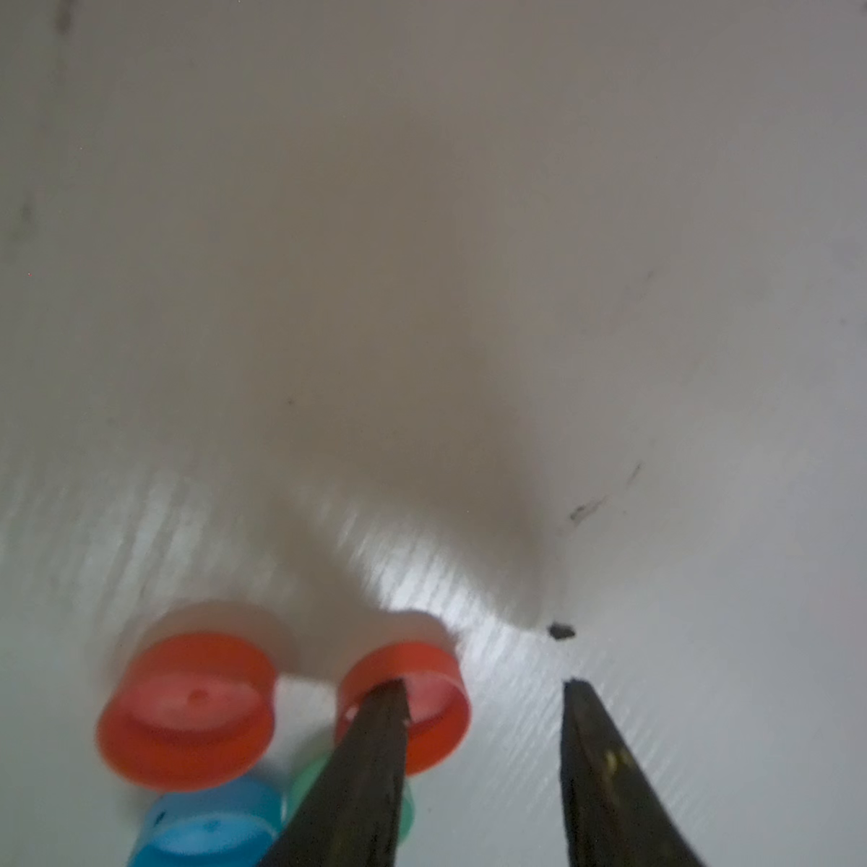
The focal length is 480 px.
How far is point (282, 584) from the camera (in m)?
0.082
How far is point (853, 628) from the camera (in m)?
0.135
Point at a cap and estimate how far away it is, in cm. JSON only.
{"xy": [184, 730], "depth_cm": 8.5}
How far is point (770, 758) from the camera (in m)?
0.148
